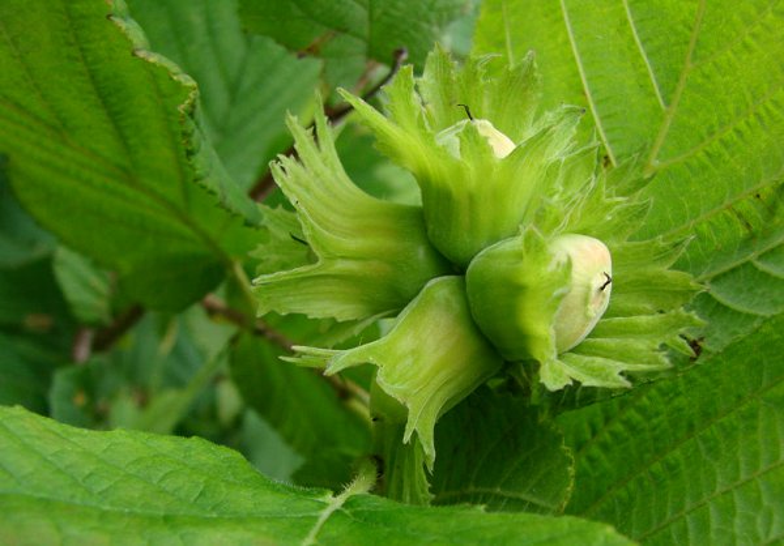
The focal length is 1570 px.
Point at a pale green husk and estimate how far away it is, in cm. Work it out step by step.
Location: (343, 242)
Edge pixels: (288, 122), (387, 312)
Size in pixels = sqrt((387 - 288)^2 + (312 - 122)^2) = 214 px
True size ≈ 2.8 cm
Distance from the camera = focal length * true size / size in pixels = 1570 * 2.8 / 214 = 20.5 cm
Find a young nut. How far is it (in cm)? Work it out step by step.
Location: (540, 293)
Edge pixels: (473, 315), (610, 268)
Size in pixels = sqrt((610 - 473)^2 + (315 - 268)^2) = 145 px
True size ≈ 1.8 cm
Distance from the camera = focal length * true size / size in pixels = 1570 * 1.8 / 145 = 19.5 cm
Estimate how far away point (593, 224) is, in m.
0.20
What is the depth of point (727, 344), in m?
0.22
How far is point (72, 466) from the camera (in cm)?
18.6
